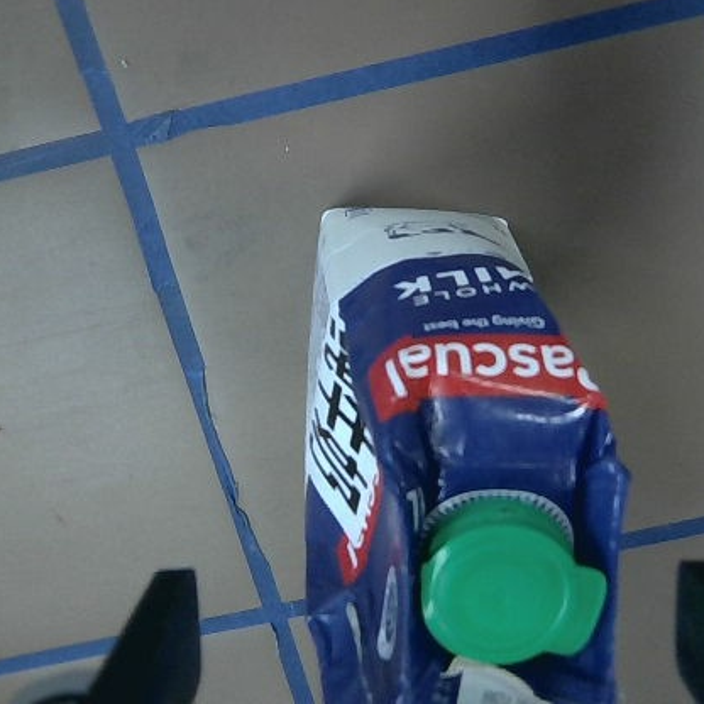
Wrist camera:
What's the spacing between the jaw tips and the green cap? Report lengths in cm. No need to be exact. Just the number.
2
